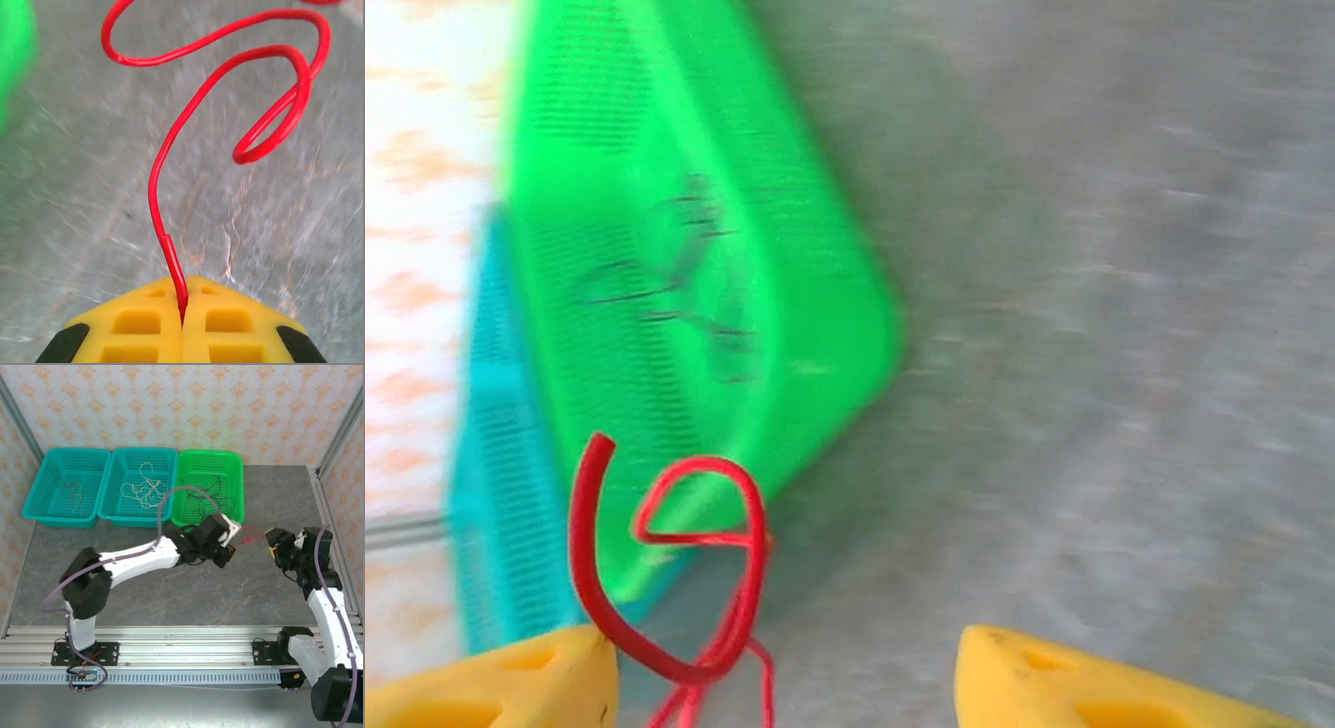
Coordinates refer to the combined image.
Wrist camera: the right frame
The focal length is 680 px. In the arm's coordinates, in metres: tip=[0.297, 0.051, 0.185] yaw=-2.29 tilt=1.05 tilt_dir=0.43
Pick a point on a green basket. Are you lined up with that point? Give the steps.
Green basket: at (794, 195)
Going straight down, the gripper lands at: (1318, 498)
Offset right in the picture ~ -0.179 m
Offset up in the picture ~ 0.105 m
Picture right, in the arm's axes = (cos(yaw), sin(yaw)) = (cos(-2.29), sin(-2.29)) = (-0.659, -0.752)
Picture up, in the arm's axes = (-sin(yaw), cos(yaw)) = (0.752, -0.659)
Move = offset right * picture right + offset up * picture up = -0.179 * (-0.659, -0.752) + 0.105 * (0.752, -0.659) = (0.197, 0.065) m
Target = tip + move = (0.297, 0.051) + (0.197, 0.065) = (0.494, 0.116) m
Distance to move = sqrt(0.197**2 + 0.065**2) = 0.207 m
Lined up (within 0.02 m)? 0.207 >= 0.02, so no
